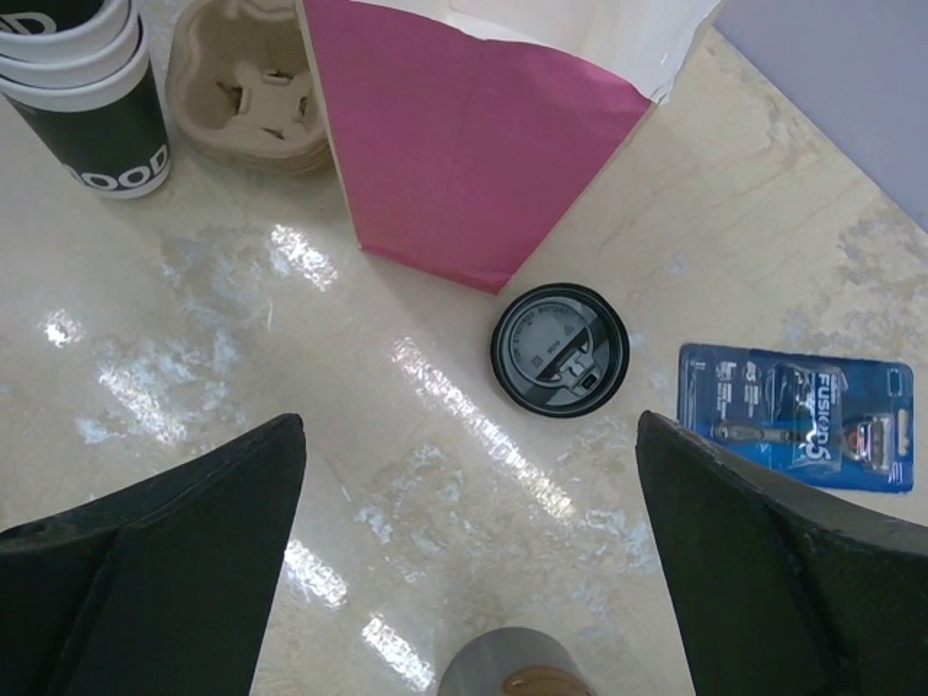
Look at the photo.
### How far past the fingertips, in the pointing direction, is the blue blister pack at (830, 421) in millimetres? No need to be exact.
162 mm.

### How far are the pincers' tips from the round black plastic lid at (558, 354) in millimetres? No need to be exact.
260 mm.

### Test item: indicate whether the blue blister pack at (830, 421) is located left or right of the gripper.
Right.

